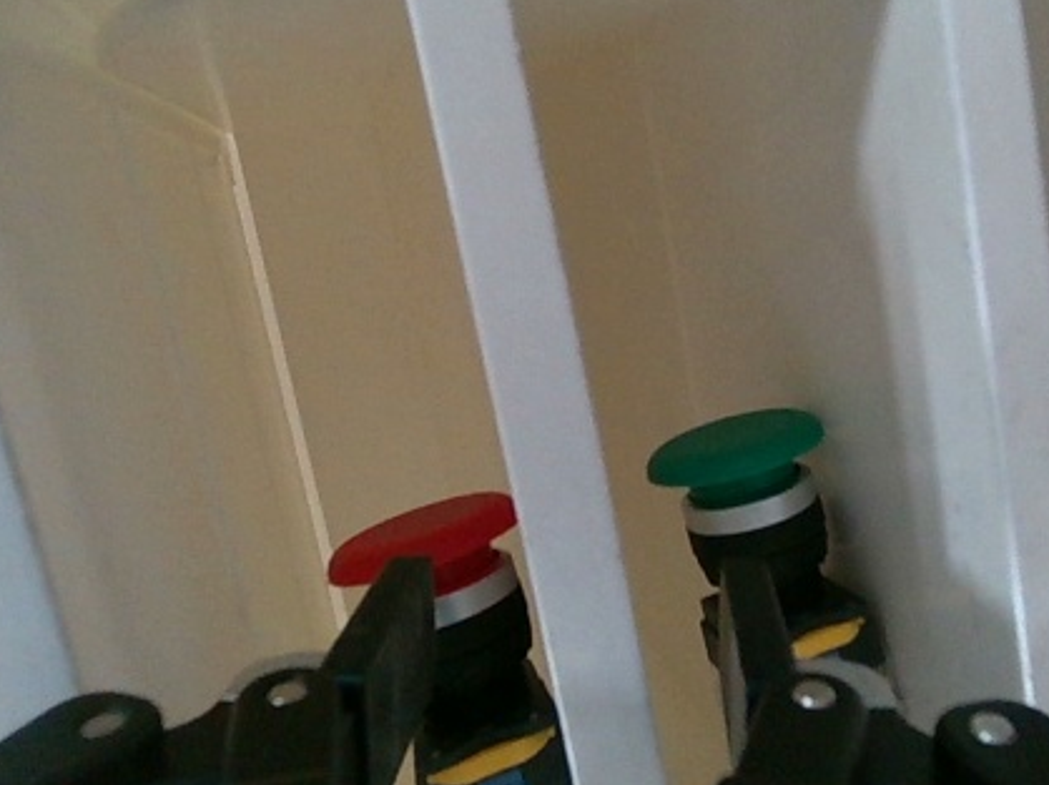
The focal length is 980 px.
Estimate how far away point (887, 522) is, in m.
0.180
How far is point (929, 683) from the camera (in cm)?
17.8
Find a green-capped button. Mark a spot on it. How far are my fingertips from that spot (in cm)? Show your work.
Where the fingertips would meet: pixel (571, 644), depth ≈ 16.4 cm
Green-capped button: pixel (739, 460), depth ≈ 20.2 cm
Ahead = object depth - fingertip depth = 20.2 - 16.4 = 3.8 cm
Right of the fingertips ≈ 3.2 cm
Down from the fingertips ≈ -2.4 cm
Distance = sqrt(ahead^2 + right^2 + down^2) = sqrt(3.8^2 + 3.2^2 + (-2.4)^2) = 5.5 cm
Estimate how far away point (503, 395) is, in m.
0.122
